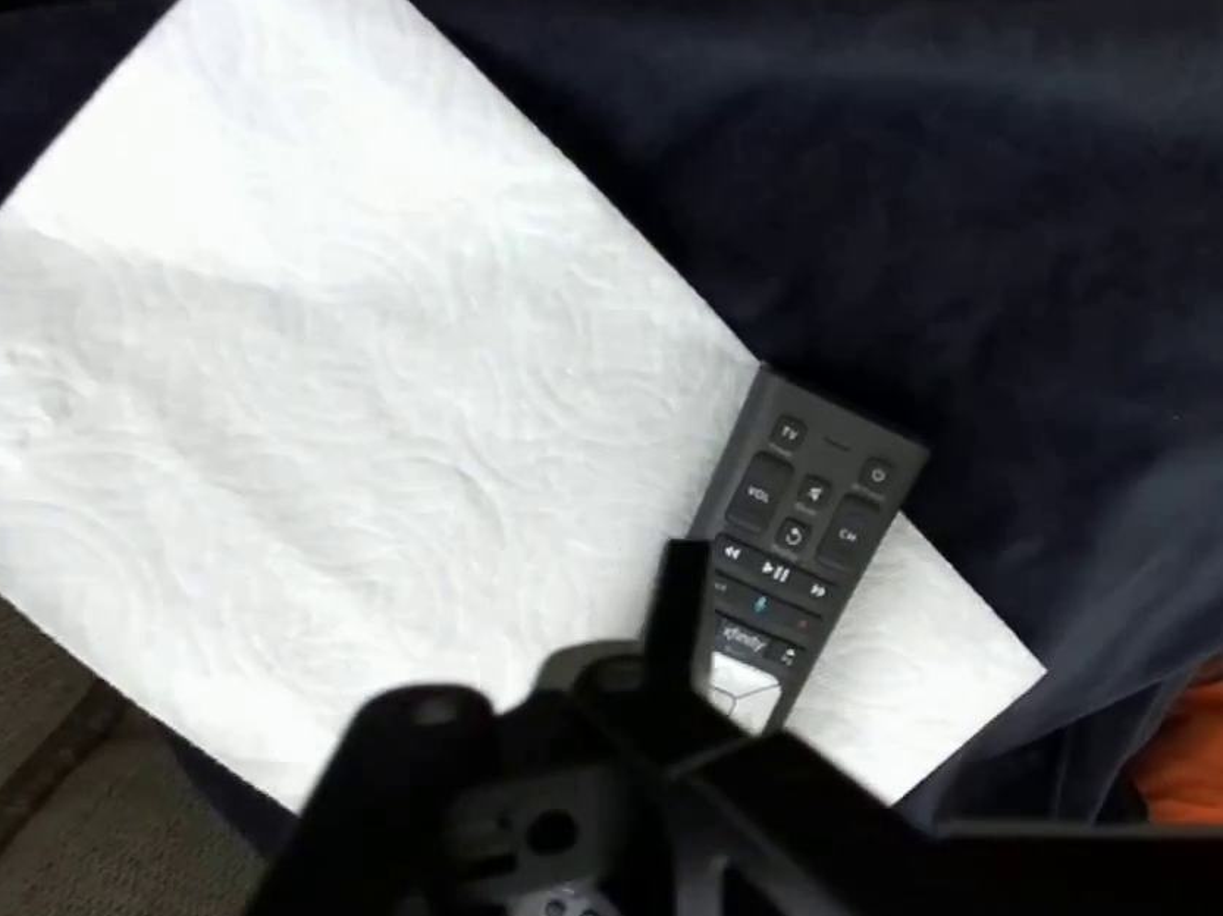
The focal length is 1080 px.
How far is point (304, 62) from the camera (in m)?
0.26
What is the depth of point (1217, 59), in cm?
29.9
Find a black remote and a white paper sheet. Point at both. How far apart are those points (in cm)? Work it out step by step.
Black remote: pixel (808, 526), depth ≈ 29.3 cm
White paper sheet: pixel (410, 382), depth ≈ 28.1 cm
Gap in the image plane ≈ 11.1 cm
Depth gap = 29.3 − 28.1 = 1.2 cm
Distance = √(gap in the image plane² + depth gap²) = √(11.1² + 1.2²) = 11.2 cm
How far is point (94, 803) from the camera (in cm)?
35.0
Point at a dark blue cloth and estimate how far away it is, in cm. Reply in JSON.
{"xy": [1071, 232], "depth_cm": 30.9}
